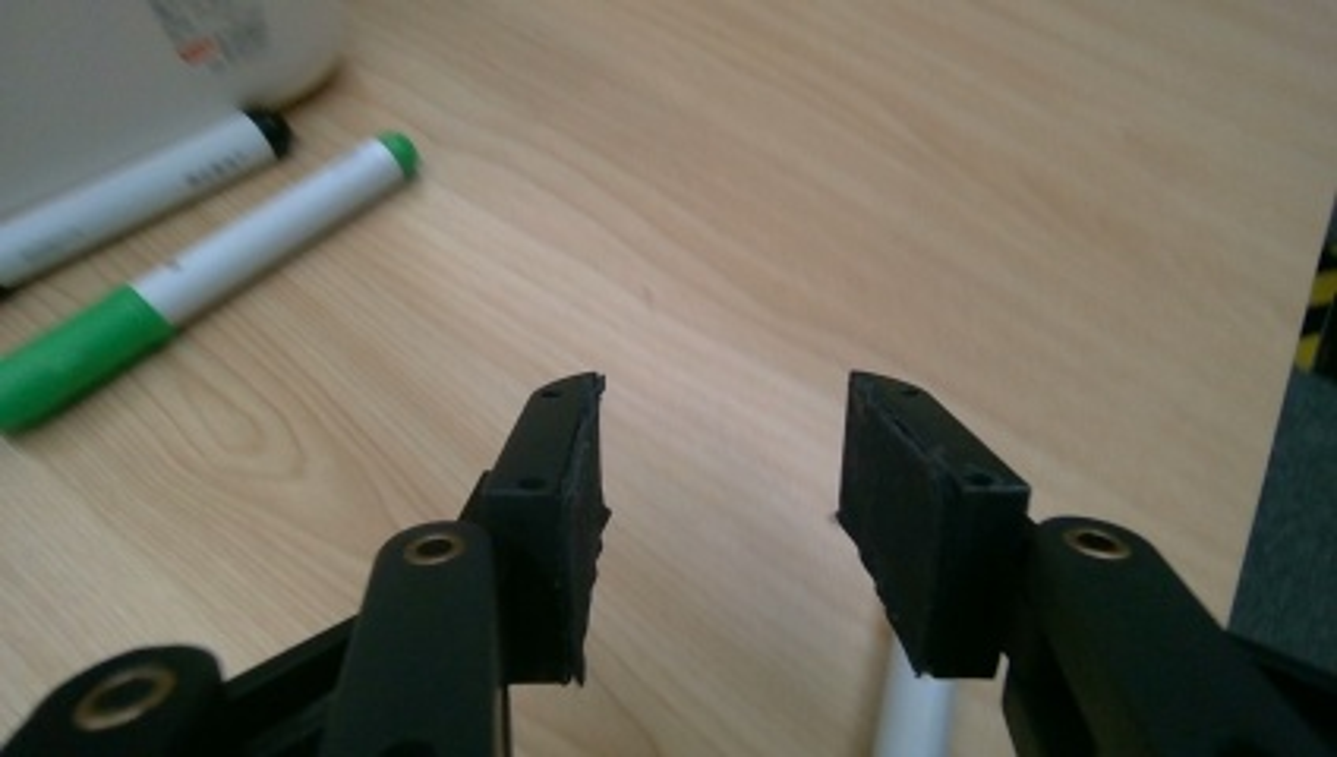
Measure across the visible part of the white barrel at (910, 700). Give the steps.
Actual size ~ 1.7 cm
Opposite edges: (883, 696), (955, 708)
Apparent size = sqrt((955 - 883)**2 + (708 - 696)**2) = 73 px
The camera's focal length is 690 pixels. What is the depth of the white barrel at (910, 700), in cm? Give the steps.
Depth = focal length * actual size / apparent size = 690 * 1.7 / 73 = 16.1 cm
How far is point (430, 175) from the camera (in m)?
0.229
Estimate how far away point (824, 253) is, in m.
0.229
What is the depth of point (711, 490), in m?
0.185
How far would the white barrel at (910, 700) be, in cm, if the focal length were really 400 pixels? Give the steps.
Depth = focal length * actual size / apparent size = 400 * 1.7 / 73 = 9.3 cm
